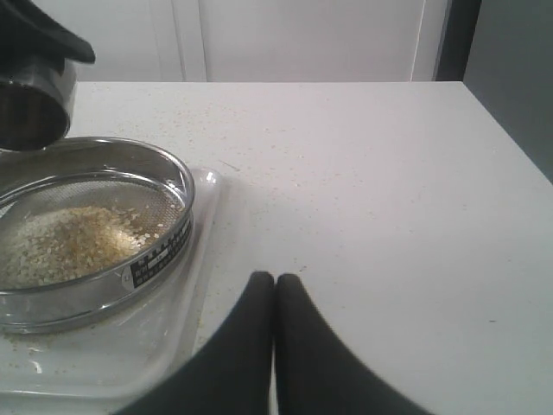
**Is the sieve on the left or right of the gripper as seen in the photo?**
The sieve is positioned to the gripper's left.

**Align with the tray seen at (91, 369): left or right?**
With respect to the fingers, the tray is located on the left.

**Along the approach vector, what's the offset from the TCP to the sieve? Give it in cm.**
Looking down the gripper's axis, the fingertips are behind the sieve by 28 centimetres.

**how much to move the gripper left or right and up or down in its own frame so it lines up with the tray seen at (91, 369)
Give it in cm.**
The sideways and vertical offset from the gripper's axis to the tray seen at (91, 369) is 12 centimetres left and 15 centimetres down.

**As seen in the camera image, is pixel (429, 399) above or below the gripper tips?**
Pixel (429, 399) appears below the gripper tips in the camera image.

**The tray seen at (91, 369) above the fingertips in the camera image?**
No.

